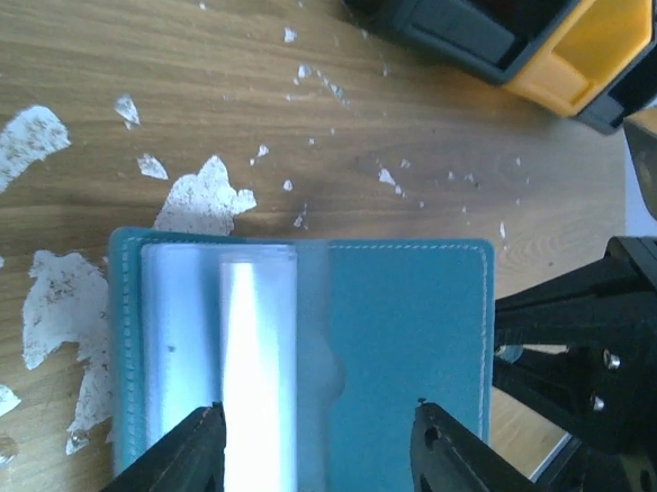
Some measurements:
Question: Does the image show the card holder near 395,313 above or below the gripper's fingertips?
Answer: Above.

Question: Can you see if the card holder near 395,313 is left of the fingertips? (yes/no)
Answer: No.

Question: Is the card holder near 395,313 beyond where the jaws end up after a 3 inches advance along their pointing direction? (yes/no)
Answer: No.

